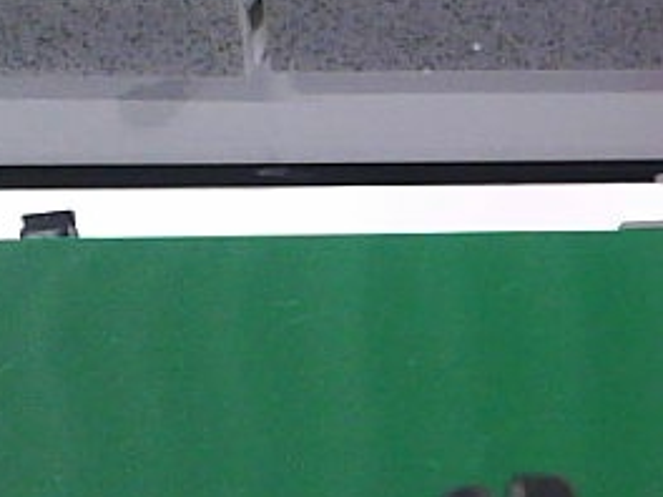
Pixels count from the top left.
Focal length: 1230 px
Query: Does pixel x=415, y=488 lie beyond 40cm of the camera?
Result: no
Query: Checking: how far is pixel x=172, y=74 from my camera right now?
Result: Depth: 54.8cm.
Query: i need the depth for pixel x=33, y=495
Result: Its depth is about 29.3cm.
